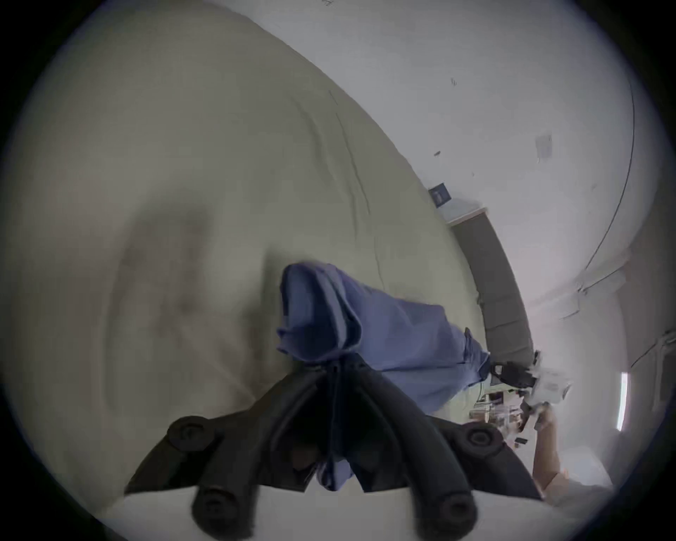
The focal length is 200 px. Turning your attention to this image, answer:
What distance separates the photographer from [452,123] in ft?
2.407

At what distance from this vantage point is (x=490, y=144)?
0.776m

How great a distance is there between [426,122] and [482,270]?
911 millimetres

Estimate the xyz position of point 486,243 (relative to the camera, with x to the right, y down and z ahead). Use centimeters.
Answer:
(96.8, -18.1, 107.3)

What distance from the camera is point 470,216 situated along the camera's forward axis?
1.223 m

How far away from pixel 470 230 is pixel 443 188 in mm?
357

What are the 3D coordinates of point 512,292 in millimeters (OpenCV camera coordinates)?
(995, 122, 852)

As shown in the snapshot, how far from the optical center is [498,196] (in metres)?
1.097

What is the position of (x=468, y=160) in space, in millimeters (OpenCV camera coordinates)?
(779, -664, 913)

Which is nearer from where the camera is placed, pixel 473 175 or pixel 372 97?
pixel 372 97

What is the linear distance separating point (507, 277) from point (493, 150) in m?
0.768

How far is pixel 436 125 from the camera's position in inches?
29.92

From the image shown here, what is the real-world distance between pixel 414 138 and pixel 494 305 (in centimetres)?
102.3

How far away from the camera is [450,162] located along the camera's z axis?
0.951 metres

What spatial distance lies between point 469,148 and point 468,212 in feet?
1.857

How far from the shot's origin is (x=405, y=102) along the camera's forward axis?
68.3 cm

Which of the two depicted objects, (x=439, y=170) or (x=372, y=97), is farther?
(x=439, y=170)

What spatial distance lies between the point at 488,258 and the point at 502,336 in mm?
492

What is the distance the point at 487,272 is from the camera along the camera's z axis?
100.5 centimetres

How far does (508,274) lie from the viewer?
905 mm
